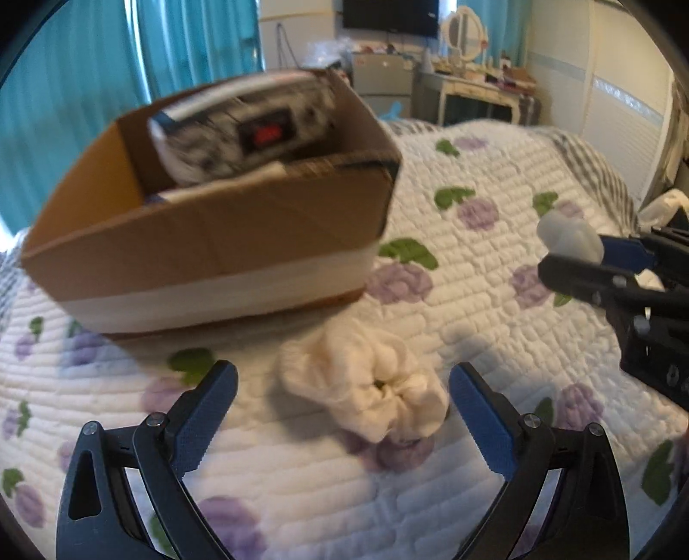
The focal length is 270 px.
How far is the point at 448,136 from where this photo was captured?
28.8cm

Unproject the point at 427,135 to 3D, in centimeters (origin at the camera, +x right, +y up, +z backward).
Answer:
(11.5, 20.9, -30.1)

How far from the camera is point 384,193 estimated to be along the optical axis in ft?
0.33

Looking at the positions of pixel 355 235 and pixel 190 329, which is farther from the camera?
pixel 190 329

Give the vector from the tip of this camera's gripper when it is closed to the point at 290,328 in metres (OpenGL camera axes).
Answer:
(-0.033, 0.010, -0.035)

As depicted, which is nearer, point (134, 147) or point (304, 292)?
point (304, 292)

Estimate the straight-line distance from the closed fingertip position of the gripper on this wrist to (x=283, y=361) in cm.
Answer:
3.0

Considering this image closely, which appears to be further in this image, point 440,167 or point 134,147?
point 440,167

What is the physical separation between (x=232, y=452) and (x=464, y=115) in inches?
95.43

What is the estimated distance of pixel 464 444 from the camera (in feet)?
0.40

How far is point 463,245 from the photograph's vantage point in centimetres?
20.6

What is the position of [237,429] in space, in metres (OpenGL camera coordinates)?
(-0.059, -0.079, -0.126)

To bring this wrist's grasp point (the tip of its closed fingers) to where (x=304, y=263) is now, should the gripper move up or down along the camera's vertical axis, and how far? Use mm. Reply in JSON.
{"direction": "up", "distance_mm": 47}

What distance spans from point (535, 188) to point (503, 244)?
100 mm

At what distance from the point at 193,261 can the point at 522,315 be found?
0.692 feet

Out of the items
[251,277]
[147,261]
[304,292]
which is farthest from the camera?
[304,292]

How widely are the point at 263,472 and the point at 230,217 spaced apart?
126 millimetres

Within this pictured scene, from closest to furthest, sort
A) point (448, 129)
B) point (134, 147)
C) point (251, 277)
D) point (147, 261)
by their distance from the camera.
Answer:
point (147, 261), point (251, 277), point (134, 147), point (448, 129)

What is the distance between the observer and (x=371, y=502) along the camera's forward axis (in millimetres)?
104

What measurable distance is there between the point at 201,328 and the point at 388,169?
0.15 metres

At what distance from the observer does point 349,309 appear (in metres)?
0.18

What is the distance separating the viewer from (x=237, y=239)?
3.86 inches

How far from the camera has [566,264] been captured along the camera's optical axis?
0.09m

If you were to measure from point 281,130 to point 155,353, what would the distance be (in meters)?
0.17

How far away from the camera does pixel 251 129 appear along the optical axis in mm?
126

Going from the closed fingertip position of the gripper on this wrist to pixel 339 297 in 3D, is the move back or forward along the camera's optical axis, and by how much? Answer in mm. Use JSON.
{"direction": "forward", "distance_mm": 34}

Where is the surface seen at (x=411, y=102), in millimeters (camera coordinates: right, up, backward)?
(456, 1225, -1383)
